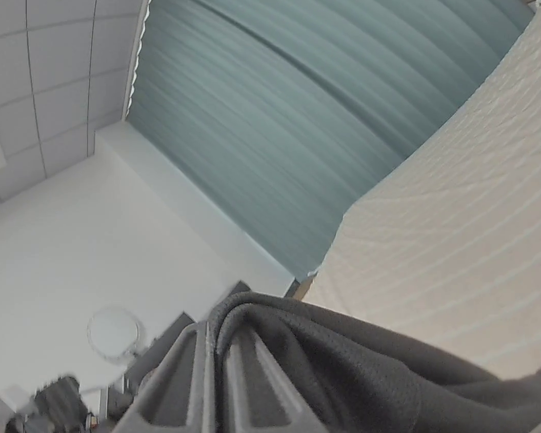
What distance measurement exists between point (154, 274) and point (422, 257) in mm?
2510

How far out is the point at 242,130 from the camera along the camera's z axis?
7.497 feet

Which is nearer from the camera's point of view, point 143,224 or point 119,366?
point 119,366

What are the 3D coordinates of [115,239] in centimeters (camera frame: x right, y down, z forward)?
(-164.2, 28.5, 254.2)

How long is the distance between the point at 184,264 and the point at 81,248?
113.1 centimetres

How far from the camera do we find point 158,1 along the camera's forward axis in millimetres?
1826

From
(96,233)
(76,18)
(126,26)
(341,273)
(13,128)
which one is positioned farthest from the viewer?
(96,233)

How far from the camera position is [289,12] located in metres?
1.540

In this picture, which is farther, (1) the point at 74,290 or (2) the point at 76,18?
(1) the point at 74,290

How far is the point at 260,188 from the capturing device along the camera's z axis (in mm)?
2569

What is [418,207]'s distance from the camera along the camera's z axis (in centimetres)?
98.1

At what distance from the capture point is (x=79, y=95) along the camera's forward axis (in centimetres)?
204.0

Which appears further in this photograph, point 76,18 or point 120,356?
point 120,356

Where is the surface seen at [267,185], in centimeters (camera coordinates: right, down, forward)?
(-2.0, -28.9, 251.1)

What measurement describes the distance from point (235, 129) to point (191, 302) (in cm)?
179.2

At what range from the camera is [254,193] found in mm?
2638

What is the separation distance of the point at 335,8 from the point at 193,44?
1.252 metres

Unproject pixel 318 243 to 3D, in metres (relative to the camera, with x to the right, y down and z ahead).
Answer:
(0.467, 0.261, 2.617)

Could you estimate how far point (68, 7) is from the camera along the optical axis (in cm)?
126.3

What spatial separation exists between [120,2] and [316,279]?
2.660 meters

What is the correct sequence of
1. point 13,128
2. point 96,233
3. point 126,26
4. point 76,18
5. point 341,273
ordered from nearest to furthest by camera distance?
point 341,273 → point 76,18 → point 13,128 → point 126,26 → point 96,233

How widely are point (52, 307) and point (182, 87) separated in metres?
2.497

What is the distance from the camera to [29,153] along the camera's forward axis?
1943 millimetres
